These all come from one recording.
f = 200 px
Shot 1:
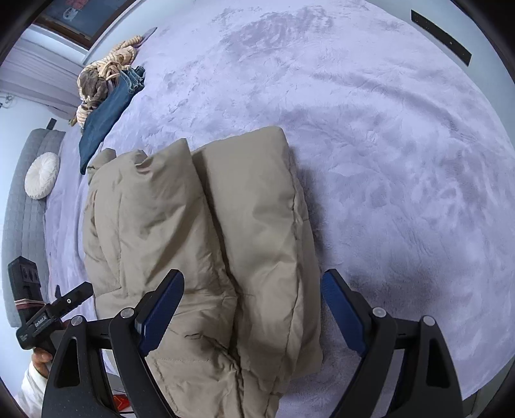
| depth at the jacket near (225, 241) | 14.6 cm. |
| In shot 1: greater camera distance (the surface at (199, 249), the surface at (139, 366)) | The surface at (199, 249). |
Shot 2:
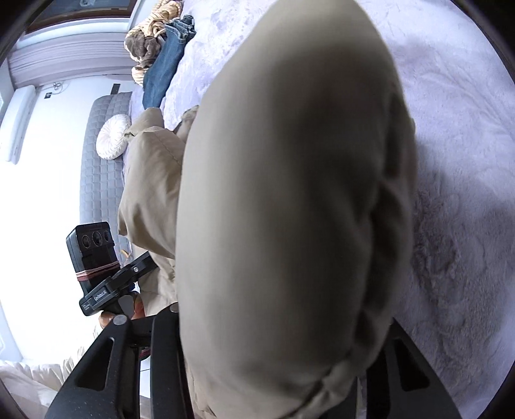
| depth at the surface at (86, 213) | 112.9 cm. |
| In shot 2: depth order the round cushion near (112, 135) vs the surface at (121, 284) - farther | The round cushion near (112, 135). |
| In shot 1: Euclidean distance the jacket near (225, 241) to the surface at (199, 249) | 2.1 cm. |
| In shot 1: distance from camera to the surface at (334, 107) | 19.2 cm. |
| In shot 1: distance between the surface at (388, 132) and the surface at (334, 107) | 7.2 cm. |
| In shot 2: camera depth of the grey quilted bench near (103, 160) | 121.1 cm. |
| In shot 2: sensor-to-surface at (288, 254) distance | 4.8 cm. |
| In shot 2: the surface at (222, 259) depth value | 5.3 cm. |
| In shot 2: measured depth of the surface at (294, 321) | 4.7 cm. |
